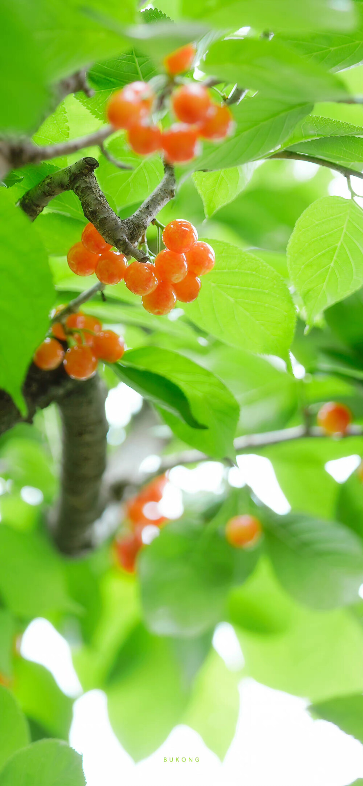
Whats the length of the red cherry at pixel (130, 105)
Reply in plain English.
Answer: Based on the photo, the length of the red cherry at pixel (130, 105) is estimated at 0.021 metres.
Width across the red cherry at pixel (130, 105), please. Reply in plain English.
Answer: To grasp the red cherry at pixel (130, 105), the gripper must open about 0.015 metres.
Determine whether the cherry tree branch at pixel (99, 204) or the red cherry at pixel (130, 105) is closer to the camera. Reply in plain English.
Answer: Of the cherry tree branch at pixel (99, 204) and the red cherry at pixel (130, 105), the camera is closer to the red cherry.
